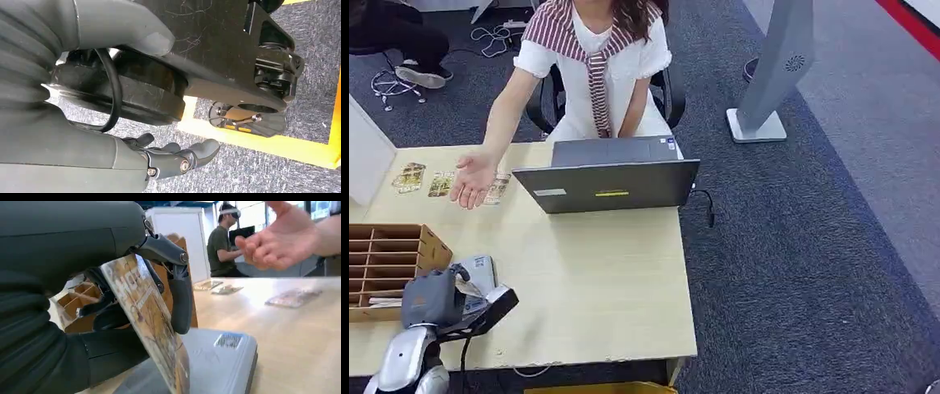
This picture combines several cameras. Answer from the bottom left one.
Input: Tell me the distance from the viewpoint to the point at [174, 218]. In centimetres, please.
Output: About 60.5 centimeters
Input: Which is further into the scene, the point at [173, 216] or the point at [85, 296]?
Output: The point at [173, 216]
Input: Distance from the point at [174, 218] to the point at [173, 216]? In centimetres, please.
Output: About 0.7 centimeters
